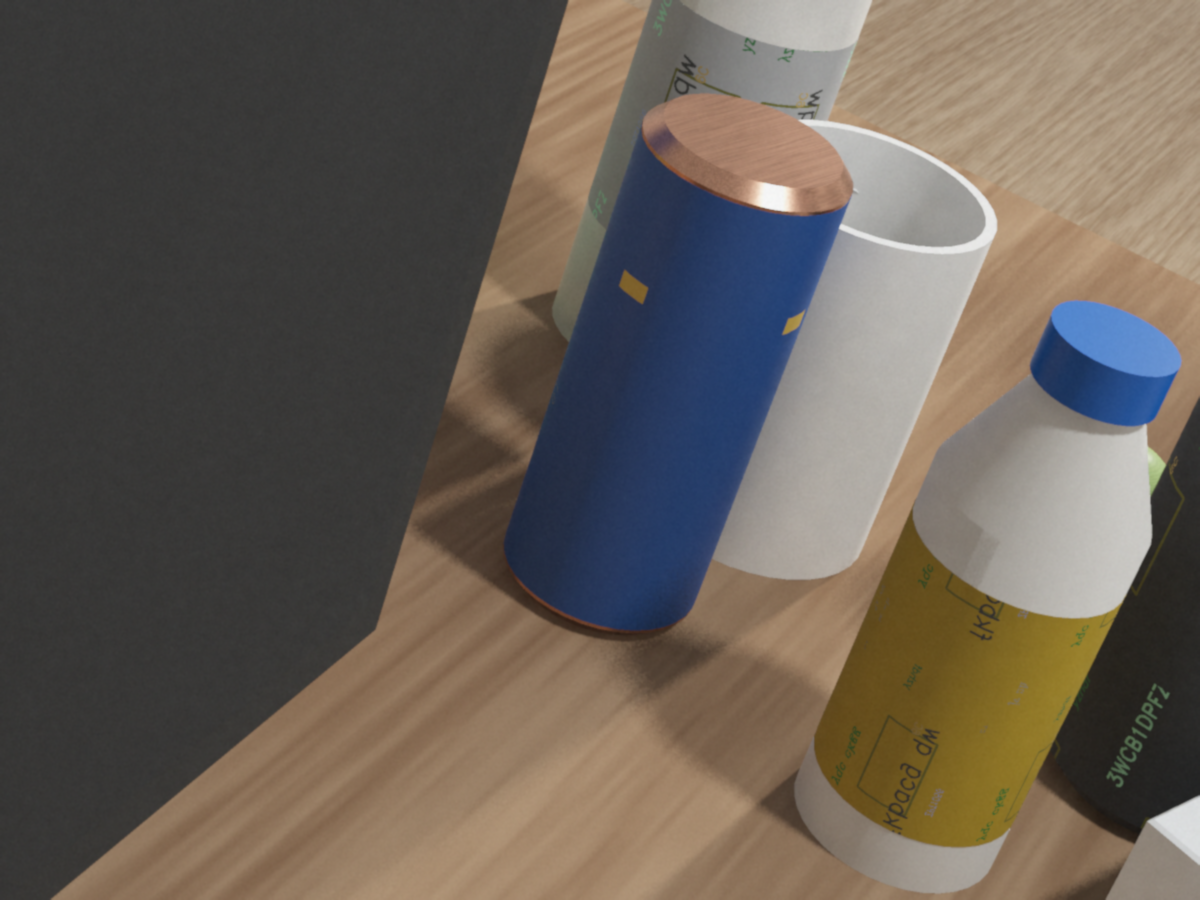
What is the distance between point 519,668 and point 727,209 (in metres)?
0.129

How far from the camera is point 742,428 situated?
63.6 centimetres

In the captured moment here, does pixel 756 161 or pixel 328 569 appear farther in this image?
pixel 756 161

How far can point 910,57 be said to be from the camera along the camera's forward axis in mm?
3564

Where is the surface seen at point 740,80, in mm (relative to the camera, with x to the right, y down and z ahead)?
(40, -104, 727)

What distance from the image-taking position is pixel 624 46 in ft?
3.248

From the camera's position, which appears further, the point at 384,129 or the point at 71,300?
the point at 384,129

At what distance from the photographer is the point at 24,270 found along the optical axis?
0.305 m

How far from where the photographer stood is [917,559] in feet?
1.916

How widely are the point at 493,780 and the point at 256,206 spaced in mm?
275

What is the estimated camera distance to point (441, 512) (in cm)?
69.0

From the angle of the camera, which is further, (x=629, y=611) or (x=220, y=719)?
(x=629, y=611)

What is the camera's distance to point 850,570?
72.5 centimetres

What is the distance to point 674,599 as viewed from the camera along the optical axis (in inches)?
26.07

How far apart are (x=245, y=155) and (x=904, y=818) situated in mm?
313

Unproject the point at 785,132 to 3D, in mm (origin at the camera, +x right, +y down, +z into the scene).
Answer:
(45, -77, 625)

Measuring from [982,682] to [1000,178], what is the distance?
2.782 metres
